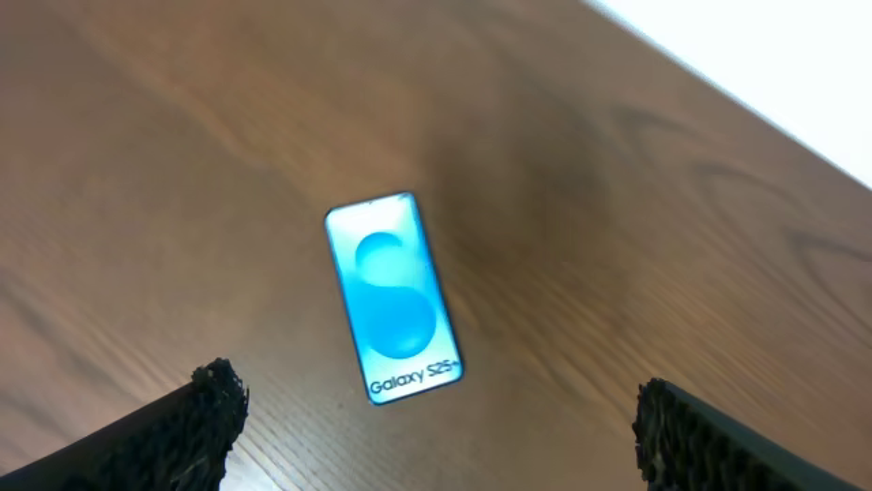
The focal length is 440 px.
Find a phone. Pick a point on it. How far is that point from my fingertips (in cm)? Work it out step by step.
Where the fingertips would meet: pixel (435, 403), depth ≈ 9.5 cm
Phone: pixel (388, 281), depth ≈ 34.9 cm
Ahead = object depth − fingertip depth = 34.9 − 9.5 = 25.4 cm
Right of the fingertips ≈ -3.9 cm
Down from the fingertips ≈ -0.6 cm
Distance = √(ahead² + right² + down²) = √(25.4² + (-3.9)² + (-0.6)²) = 25.7 cm
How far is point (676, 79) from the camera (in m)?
0.440
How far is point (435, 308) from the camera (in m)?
0.347
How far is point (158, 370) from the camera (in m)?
0.315
